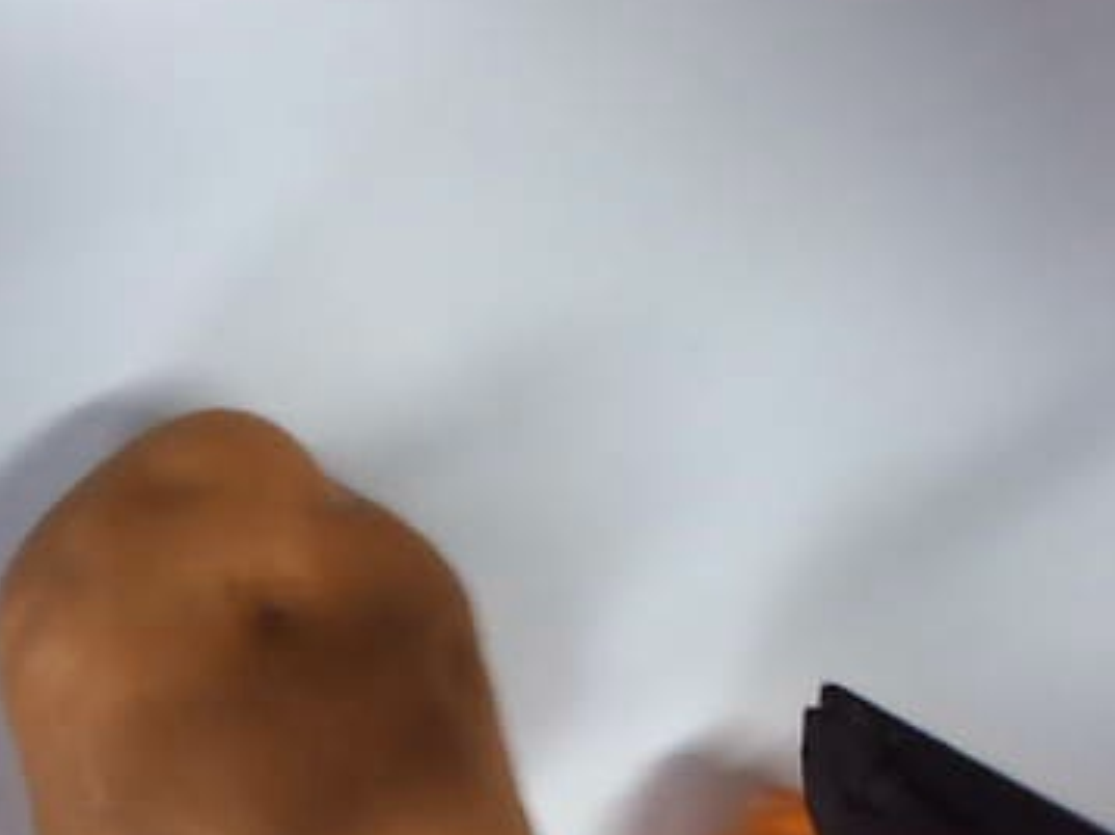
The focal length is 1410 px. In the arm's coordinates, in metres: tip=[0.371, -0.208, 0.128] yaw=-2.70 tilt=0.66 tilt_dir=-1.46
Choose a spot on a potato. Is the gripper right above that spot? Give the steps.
Potato: pixel (269, 749)
Going straight down, the gripper lands at: (320, 760)
Error right in the image ≈ -0.006 m
Error up in the image ≈ 0.001 m
Image right, in the arm's axes = (cos(yaw), sin(yaw)) = (cos(-2.70), sin(-2.70)) = (-0.904, -0.427)
Image up, in the arm's axes = (-sin(yaw), cos(yaw)) = (0.427, -0.904)
Move = error right × image right + error up × image up = -0.006 × (-0.904, -0.427) + 0.001 × (0.427, -0.904) = (0.006, 0.002) m
Target = tip + move = (0.371, -0.208) + (0.006, 0.002) = (0.377, -0.206) m
Length of the move = √(0.006² + 0.002²) = 0.006 m
Lined up (within 0.02 m)? 0.006 < 0.02, so yes
